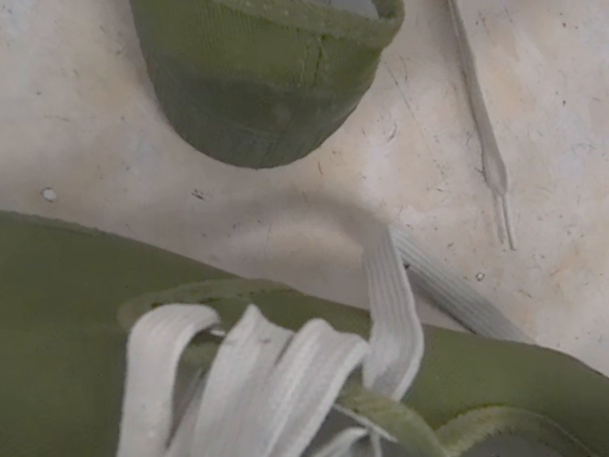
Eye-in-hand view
From the camera, how far is pixel [120, 231] (inches)? Reply in plain English.
Answer: It's roughly 7.4 inches from the lens.
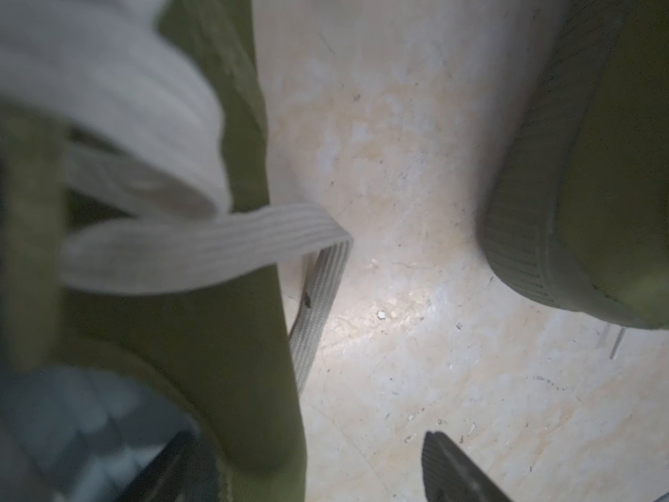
From the camera, how far is pixel [268, 50] (inches)? Reply in plain English.
Answer: It's roughly 3.8 inches from the lens.
